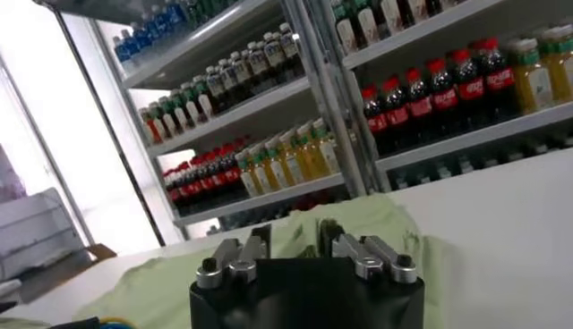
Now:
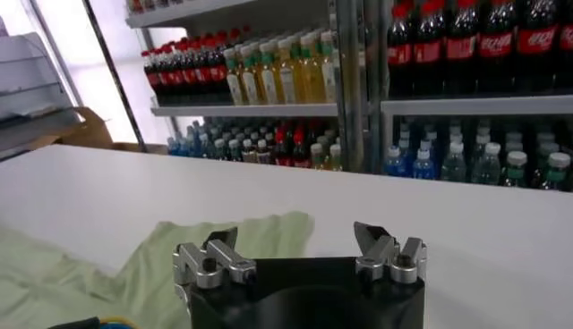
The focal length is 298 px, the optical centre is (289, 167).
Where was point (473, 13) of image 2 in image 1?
[421, 83]
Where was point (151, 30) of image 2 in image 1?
[159, 160]
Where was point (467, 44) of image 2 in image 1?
[425, 102]
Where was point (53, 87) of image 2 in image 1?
[66, 232]
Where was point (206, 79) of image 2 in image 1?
[222, 182]
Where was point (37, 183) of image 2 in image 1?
[114, 280]
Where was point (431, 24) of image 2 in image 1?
[394, 96]
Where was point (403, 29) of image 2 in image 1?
[374, 104]
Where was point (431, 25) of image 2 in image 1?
[394, 97]
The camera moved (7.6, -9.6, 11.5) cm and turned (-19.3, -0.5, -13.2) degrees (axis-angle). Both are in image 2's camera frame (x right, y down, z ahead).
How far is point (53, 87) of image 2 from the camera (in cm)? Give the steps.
Same point in image 1: (66, 232)
Lens distortion: small
Corrected for the turn = (66, 232) rotated by (19.3, 0.5, 13.2) degrees = (70, 78)
Disparity in x = 70 - 53 = 17 px
Pixels from centre = 70 - 289 = -219 px
Depth = (focal length × move right - pixels from centre × move ahead) / disparity = (298 × 7.6 - (-219) × 11.5) / 17 = (2264.8 - (-2518.5)) / 17 = 4783.3 / 17 = 281.4 cm
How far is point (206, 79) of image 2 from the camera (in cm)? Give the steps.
Same point in image 1: (222, 182)
Lens distortion: small
Corrected for the turn = (222, 182) rotated by (19.3, 0.5, 13.2) degrees = (232, 64)
Disparity in x = 232 - 206 = 26 px
Pixels from centre = 232 - 289 = -57 px
Depth = (focal length × move right - pixels from centre × move ahead) / disparity = (298 × 7.6 - (-57) × 11.5) / 26 = (2264.8 - (-655.5)) / 26 = 2920.3 / 26 = 112.3 cm
